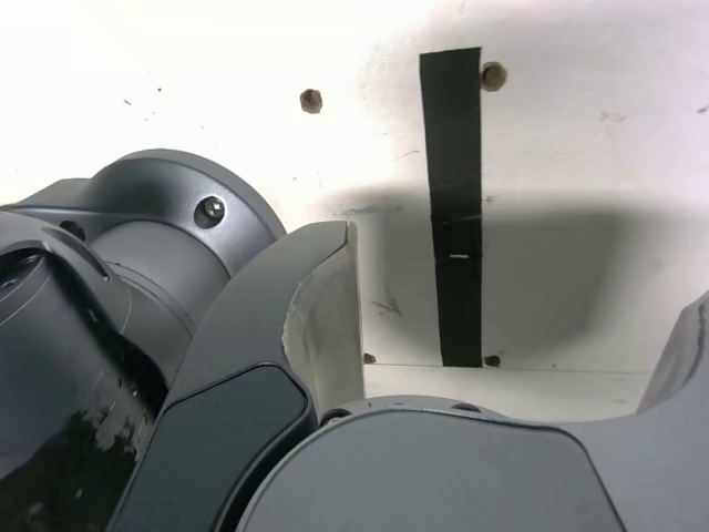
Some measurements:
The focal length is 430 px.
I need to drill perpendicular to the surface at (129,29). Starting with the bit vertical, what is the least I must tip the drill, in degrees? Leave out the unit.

0

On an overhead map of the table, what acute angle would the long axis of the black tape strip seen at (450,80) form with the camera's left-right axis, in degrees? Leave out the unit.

81

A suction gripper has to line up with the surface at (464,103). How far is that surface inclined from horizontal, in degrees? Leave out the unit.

0

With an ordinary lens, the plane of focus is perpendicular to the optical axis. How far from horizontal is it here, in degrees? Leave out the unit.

37

